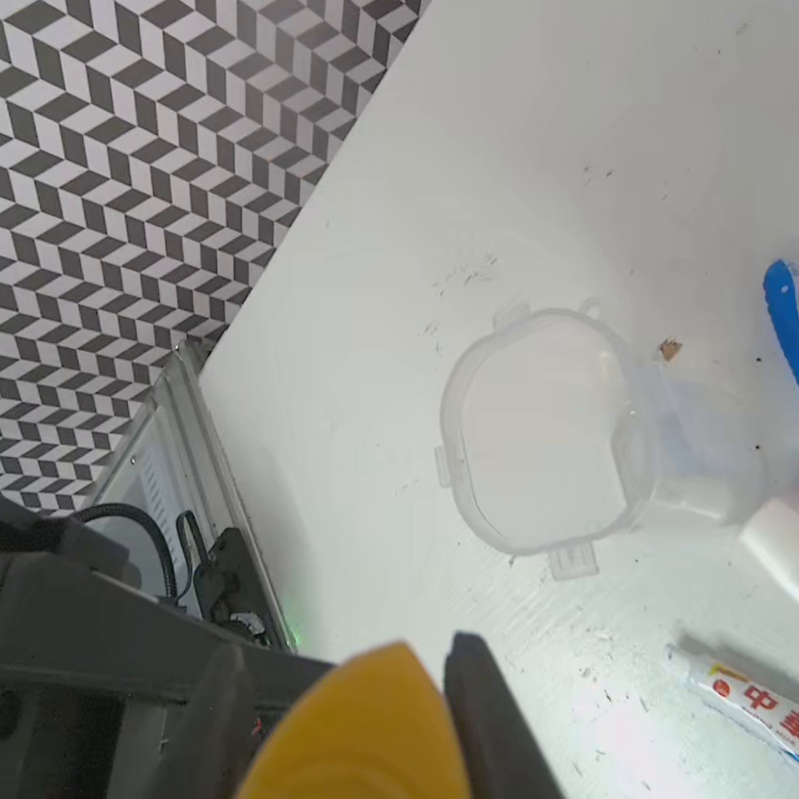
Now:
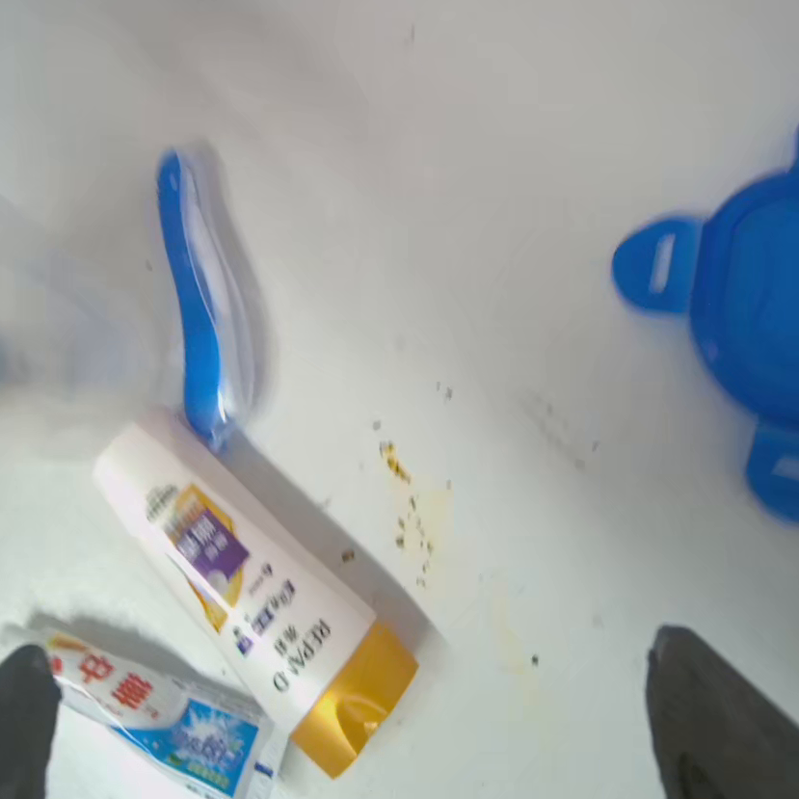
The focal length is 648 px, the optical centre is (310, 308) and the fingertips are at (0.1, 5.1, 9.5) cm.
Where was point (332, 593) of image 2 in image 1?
out of view
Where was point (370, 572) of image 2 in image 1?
out of view
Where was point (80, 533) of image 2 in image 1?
[722, 581]
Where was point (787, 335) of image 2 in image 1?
out of view
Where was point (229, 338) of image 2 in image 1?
out of view
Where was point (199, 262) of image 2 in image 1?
out of view
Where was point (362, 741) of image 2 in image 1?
out of view
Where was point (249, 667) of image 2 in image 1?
out of view
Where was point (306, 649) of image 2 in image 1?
out of view
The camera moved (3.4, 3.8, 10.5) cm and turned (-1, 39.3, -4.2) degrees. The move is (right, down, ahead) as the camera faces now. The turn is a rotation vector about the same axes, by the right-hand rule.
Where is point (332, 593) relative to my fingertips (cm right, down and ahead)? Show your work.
Same point in image 1: out of view, so can't triangulate
Estimated depth: about 20.5 cm
Right of the camera: about 0.6 cm
Down from the camera: about 8.4 cm
From the fingertips = (right, down, depth) - fingertips = (0.6, 8.4, 20.5) - (0.1, 5.1, 9.5) = (0.5, 3.3, 11.0) cm
Between the fingers? no
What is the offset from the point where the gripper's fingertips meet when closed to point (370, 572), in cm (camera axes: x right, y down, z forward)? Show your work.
Same point in image 1: out of view, so can't triangulate
Estimated depth: about 22.0 cm
Right of the camera: about 2.0 cm
Down from the camera: about 8.4 cm
From the fingertips = (right, down, depth) - fingertips = (2.0, 8.4, 22.0) - (0.1, 5.1, 9.5) = (1.9, 3.3, 12.5) cm
Between the fingers? no
